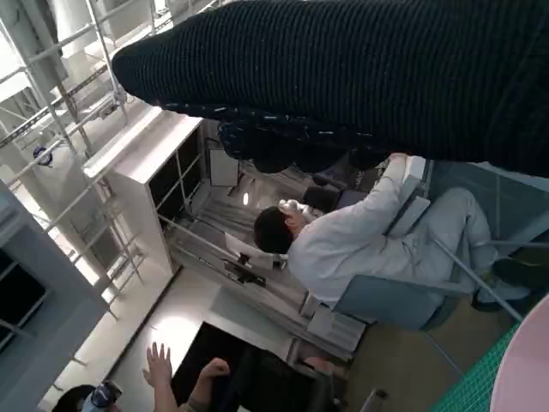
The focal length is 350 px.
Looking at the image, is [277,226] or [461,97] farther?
[277,226]

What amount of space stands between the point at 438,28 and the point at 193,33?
5.2cm

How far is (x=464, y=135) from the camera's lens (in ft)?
0.215

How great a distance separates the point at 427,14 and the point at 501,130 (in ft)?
0.082

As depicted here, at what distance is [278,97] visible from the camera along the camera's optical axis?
75 mm

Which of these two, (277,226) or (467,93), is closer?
(467,93)

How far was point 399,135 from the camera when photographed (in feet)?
0.229

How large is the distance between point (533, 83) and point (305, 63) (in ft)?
0.129

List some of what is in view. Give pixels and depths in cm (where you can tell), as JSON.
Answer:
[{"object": "glove", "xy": [360, 77], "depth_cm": 6.8}, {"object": "seated person", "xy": [360, 241]}]

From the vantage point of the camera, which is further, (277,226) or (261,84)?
(277,226)

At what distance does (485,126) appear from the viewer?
0.063m

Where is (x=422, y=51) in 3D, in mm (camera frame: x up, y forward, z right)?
(28, 63, 27)

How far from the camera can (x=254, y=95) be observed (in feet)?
0.251

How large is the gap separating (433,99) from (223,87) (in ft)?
0.146

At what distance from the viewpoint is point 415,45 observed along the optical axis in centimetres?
6.3

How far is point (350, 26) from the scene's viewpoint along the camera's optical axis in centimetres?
6.8

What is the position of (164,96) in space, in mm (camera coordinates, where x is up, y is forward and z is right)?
(27, 86, -27)

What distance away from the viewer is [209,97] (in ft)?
0.268
